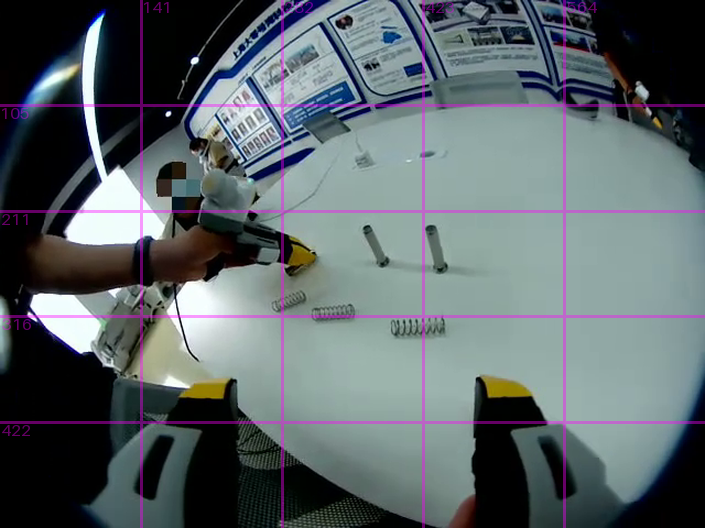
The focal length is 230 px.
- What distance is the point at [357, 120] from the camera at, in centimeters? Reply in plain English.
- Close to 205.2 cm.
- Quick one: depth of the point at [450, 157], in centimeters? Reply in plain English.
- 42.0 cm from the camera.
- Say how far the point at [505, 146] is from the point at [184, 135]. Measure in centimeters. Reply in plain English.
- Best guess: 524.9 cm.
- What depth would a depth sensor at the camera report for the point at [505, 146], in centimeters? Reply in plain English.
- 37.2 cm.
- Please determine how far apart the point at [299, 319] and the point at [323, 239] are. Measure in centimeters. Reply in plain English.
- Just about 16.2 cm.
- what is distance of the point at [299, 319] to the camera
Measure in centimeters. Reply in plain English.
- Around 28.7 cm.
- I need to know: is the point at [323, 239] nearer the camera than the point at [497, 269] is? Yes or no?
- no
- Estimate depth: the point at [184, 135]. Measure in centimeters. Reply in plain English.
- Somewhere near 304.5 cm.
